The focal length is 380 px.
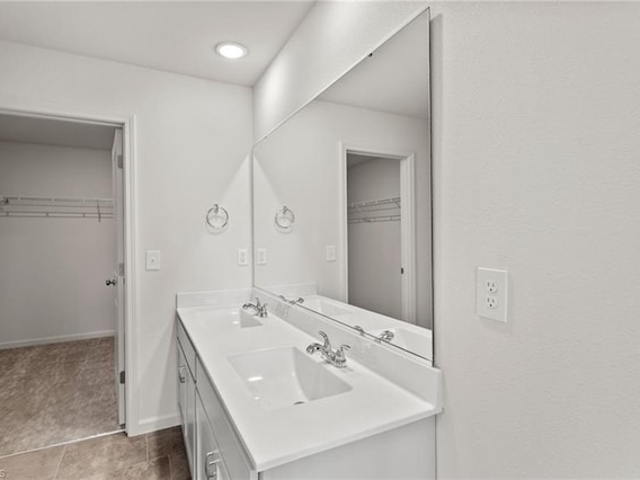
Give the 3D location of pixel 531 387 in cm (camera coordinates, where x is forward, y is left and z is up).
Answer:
(84, -47, -33)

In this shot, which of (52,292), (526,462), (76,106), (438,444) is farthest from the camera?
(52,292)

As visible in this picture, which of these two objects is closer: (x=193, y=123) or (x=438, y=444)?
(x=438, y=444)

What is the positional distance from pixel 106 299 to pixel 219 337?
353 centimetres

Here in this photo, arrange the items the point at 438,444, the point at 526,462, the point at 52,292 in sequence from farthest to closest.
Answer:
the point at 52,292 → the point at 438,444 → the point at 526,462

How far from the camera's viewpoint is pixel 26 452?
7.00 ft

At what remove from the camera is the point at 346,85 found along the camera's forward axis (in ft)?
4.97

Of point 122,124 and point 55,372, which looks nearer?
point 122,124

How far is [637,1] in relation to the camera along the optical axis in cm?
65

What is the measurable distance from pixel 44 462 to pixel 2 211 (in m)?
3.15

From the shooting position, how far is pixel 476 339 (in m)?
0.98

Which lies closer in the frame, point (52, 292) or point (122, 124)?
point (122, 124)

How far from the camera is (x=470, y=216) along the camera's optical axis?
99 cm

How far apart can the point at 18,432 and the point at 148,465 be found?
101cm

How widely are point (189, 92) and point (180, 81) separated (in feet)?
0.27

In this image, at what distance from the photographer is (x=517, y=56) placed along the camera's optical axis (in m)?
0.86

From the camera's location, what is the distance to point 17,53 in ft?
6.64

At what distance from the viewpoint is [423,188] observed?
3.75 ft

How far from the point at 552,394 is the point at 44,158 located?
513cm

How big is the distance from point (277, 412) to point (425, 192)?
2.48 ft

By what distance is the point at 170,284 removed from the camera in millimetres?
2401

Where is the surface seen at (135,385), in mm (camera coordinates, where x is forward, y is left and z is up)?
(2324, 1136, -900)

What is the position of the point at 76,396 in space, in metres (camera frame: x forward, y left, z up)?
(2.88, 1.86, -1.19)
